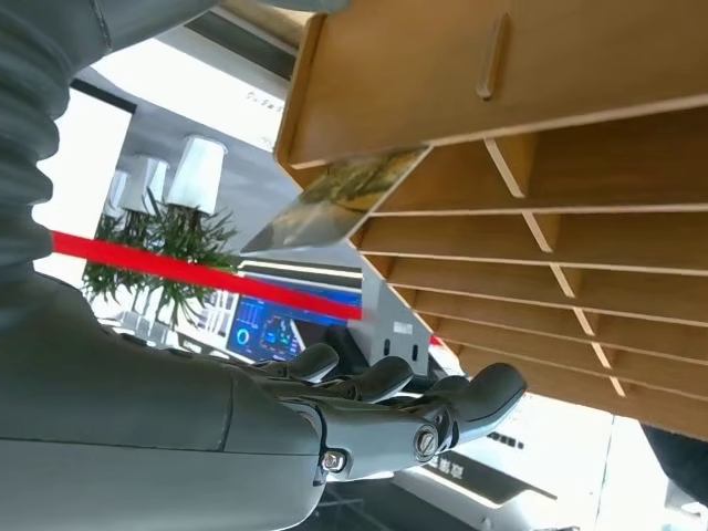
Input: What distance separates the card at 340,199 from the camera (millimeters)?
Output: 148 mm
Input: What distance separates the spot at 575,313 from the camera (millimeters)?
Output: 174 mm
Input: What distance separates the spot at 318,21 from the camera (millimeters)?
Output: 204 mm
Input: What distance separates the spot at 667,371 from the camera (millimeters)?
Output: 181 mm
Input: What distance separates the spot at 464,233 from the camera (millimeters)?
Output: 184 mm
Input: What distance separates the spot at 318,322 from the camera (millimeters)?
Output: 1560 mm
